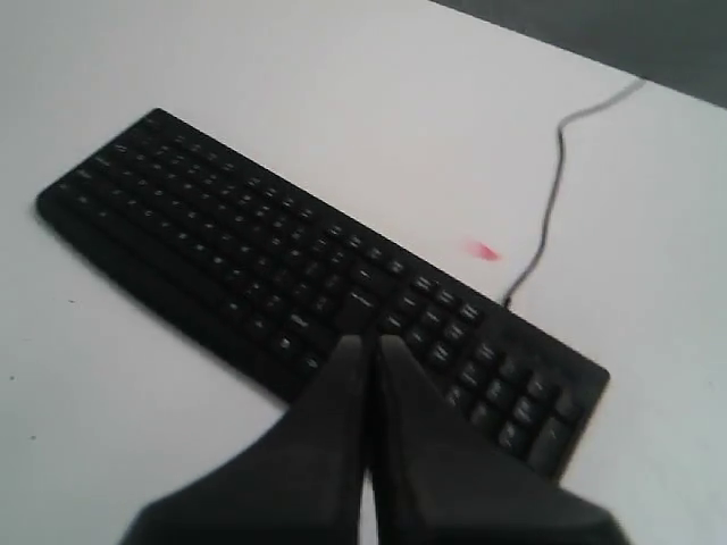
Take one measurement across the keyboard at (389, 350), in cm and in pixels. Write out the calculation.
True span ≈ 43.6 cm
Endpoints: (75, 167), (571, 456)
Apparent span = √((571 − 75)² + (456 − 167)²) = 574 px
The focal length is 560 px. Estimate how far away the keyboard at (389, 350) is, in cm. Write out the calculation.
Depth = focal length × true span ÷ apparent span = 560 × 43.6 ÷ 574 = 42.5 cm
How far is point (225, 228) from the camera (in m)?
0.434
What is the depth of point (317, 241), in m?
0.424
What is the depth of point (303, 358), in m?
0.370
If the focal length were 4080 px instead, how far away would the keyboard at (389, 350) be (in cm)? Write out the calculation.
Depth = focal length × true span ÷ apparent span = 4080 × 43.6 ÷ 574 = 309.9 cm
